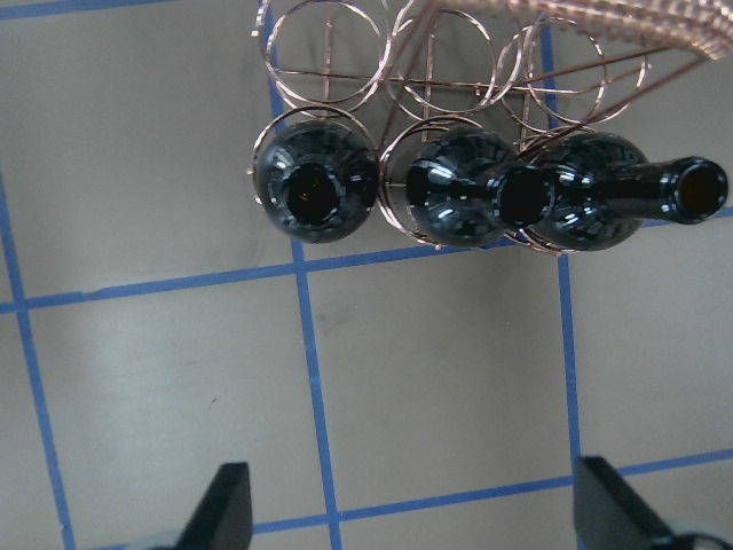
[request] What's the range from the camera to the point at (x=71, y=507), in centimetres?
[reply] About 48.9 cm.
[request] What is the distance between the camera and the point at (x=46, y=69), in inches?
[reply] About 17.2 in from the camera.
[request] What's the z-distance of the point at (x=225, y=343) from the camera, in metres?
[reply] About 0.477 m from the camera.
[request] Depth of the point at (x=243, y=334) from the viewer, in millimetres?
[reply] Looks like 477 mm.
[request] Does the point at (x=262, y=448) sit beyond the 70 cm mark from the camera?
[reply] no
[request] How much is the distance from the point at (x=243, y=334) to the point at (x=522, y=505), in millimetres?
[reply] approx 314 mm
